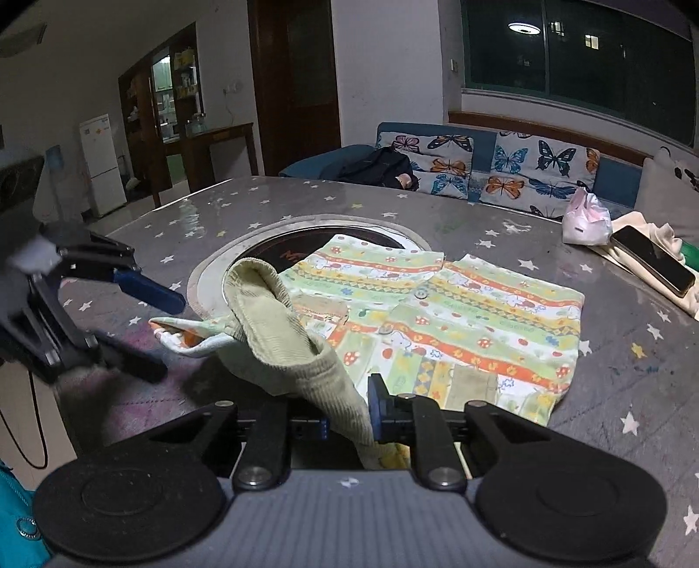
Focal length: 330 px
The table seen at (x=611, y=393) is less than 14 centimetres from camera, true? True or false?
False.
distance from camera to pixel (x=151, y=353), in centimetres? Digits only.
28.1
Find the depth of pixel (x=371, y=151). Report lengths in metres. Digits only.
1.768
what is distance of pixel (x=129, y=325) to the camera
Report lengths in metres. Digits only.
0.321
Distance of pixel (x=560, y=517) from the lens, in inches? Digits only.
1.5
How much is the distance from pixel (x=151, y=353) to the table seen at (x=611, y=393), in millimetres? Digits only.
430
